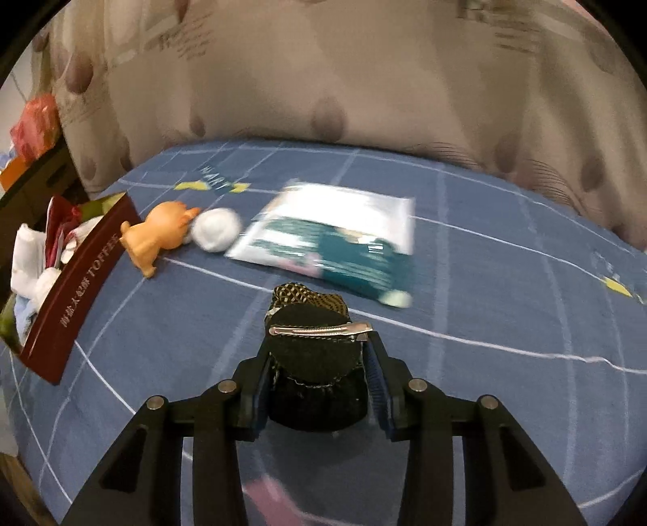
Seen from the camera, point (387, 382) lies at a depth of 0.075m.
Between point (167, 287) and point (222, 411), the more distant from the lens is point (167, 287).
By my estimate, point (142, 114) is 0.381m from the camera.
